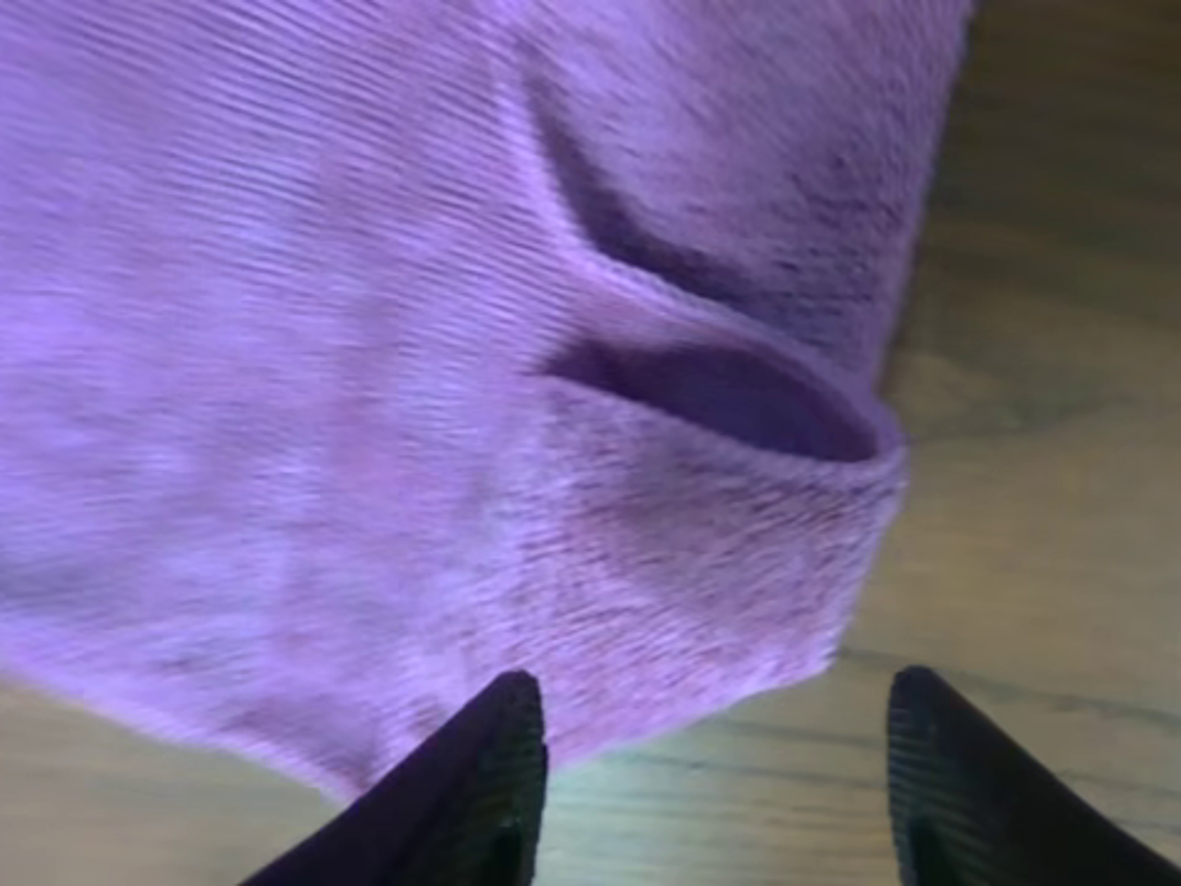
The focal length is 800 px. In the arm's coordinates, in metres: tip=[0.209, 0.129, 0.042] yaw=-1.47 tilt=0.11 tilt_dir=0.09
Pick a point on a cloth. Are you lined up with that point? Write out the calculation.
Cloth: at (414, 274)
Where the gripper would land: (706, 556)
Error right in the picture ≈ -0.050 m
Error up in the picture ≈ 0.046 m
Picture right, in the arm's axes = (cos(yaw), sin(yaw)) = (cos(-1.47), sin(-1.47)) = (0.101, -0.995)
Picture up, in the arm's axes = (-sin(yaw), cos(yaw)) = (0.995, 0.101)
Move = error right · picture right + error up · picture up = -0.050 · (0.101, -0.995) + 0.046 · (0.995, 0.101) = (0.041, 0.054) m
Target = tip + move = (0.209, 0.129) + (0.041, 0.054) = (0.250, 0.183) m
Length of the move = √(0.041² + 0.054²) = 0.068 m
Lined up (within 0.02 m)? 0.068 ≥ 0.02, so no
